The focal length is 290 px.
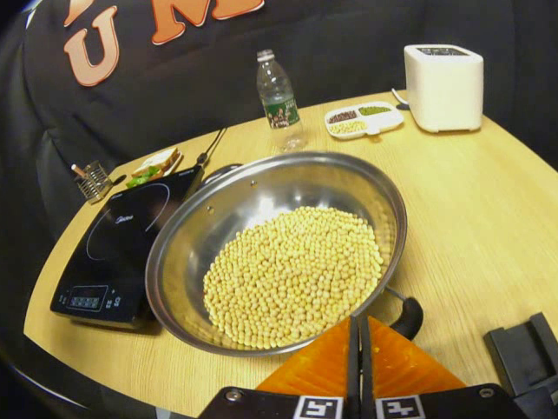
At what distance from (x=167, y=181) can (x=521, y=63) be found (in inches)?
39.72

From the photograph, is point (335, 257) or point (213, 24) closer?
point (335, 257)

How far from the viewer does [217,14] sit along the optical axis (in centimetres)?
58.9

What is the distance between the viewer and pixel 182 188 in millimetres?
443

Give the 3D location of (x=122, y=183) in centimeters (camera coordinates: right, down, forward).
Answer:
(-49.3, -8.1, 75.8)

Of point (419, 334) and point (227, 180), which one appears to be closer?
point (419, 334)

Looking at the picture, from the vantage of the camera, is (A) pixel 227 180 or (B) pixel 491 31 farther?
(B) pixel 491 31

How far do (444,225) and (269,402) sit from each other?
0.913 ft

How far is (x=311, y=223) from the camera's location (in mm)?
308

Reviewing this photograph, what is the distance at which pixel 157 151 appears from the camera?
2.886 ft

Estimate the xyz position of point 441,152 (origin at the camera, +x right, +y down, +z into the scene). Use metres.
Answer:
(0.250, -0.103, 0.372)

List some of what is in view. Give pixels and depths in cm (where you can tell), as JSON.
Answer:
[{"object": "table", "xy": [520, 229], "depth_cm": 21.5}, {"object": "tray", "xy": [363, 118], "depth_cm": 51.7}, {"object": "toaster", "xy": [443, 87], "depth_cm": 34.6}, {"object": "cooktop", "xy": [117, 246]}, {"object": "bottle", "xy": [276, 97], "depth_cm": 45.4}, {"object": "pot", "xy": [275, 251], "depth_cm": 29.6}]

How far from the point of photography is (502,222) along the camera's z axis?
23.3cm

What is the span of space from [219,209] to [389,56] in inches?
27.64

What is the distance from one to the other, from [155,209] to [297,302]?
0.990ft

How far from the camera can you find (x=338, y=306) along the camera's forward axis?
0.213 m

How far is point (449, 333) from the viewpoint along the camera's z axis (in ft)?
0.577

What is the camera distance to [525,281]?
6.79 inches
